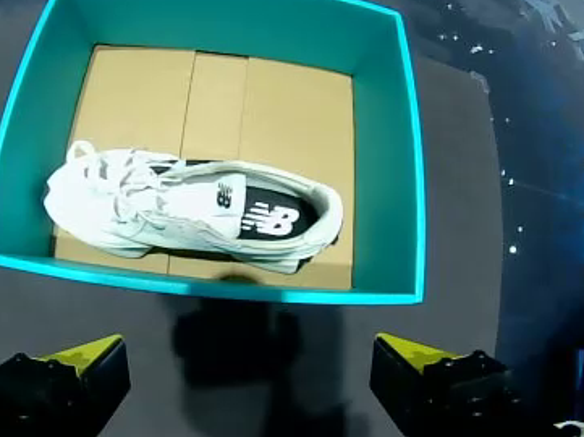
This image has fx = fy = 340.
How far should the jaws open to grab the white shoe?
76 millimetres or so.
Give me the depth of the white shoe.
Maybe 279 millimetres.
